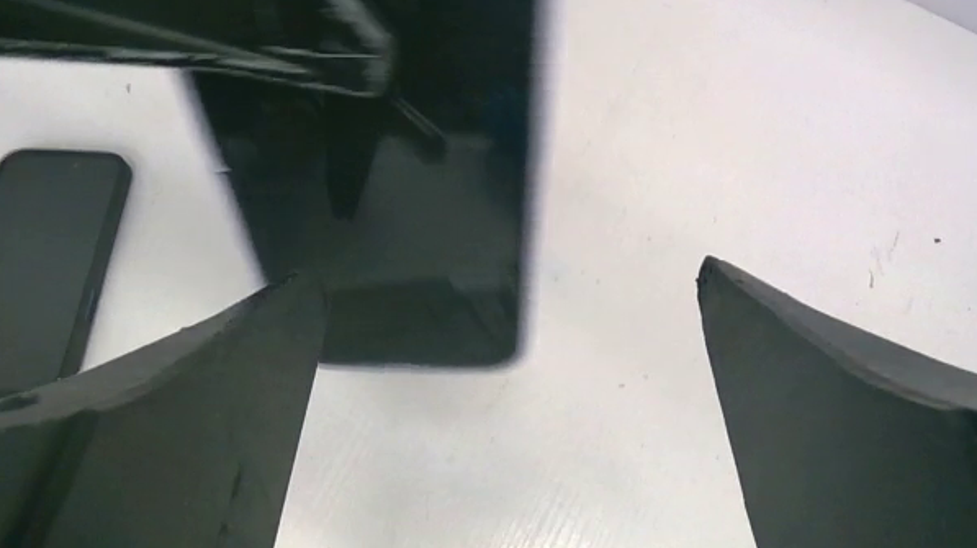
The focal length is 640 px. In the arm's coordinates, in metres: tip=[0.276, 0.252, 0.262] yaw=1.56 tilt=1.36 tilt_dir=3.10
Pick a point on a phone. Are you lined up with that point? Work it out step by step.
Phone: at (59, 202)
Where the gripper would land, going straight down: (497, 321)
Offset right in the image ≈ -0.249 m
Offset up in the image ≈ 0.123 m
Image right, in the arm's axes = (cos(yaw), sin(yaw)) = (cos(1.56), sin(1.56)) = (0.011, 1.000)
Image up, in the arm's axes = (-sin(yaw), cos(yaw)) = (-1.000, 0.011)
Move = offset right * image right + offset up * image up = -0.249 * (0.011, 1.000) + 0.123 * (-1.000, 0.011) = (-0.126, -0.248) m
Goal = tip + move = (0.276, 0.252) + (-0.126, -0.248) = (0.150, 0.004) m
Distance to move = sqrt((-0.126)^2 + (-0.248)^2) = 0.278 m
Lined up (within 0.02 m)? 0.278 >= 0.02, so no
